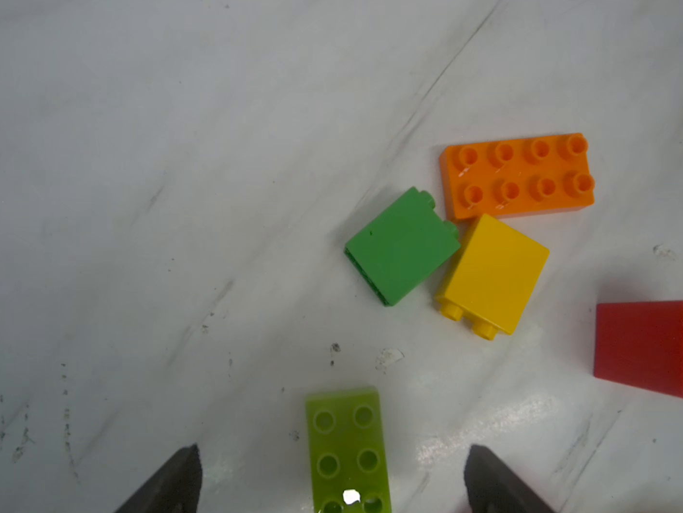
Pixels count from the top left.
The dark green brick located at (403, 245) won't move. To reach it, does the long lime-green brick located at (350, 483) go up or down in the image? up
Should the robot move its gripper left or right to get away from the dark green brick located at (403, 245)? left
